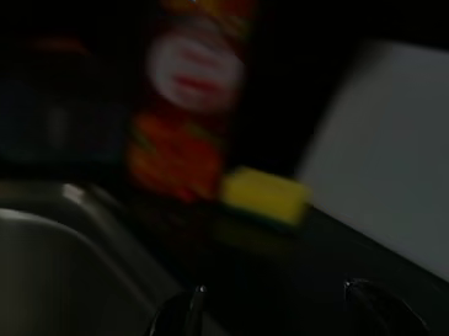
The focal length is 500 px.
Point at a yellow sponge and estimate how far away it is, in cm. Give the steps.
Location: (274, 198)
Edge pixels: (224, 182), (304, 208)
Apparent size = sqrt((304 - 224)^2 + (208 - 182)^2) = 84 px
Physical size ≈ 7.8 cm
Distance = focal length * physical size / apparent size = 500 * 7.8 / 84 = 46.4 cm
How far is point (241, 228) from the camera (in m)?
0.45
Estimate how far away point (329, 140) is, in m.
0.55
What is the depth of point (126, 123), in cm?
51.2
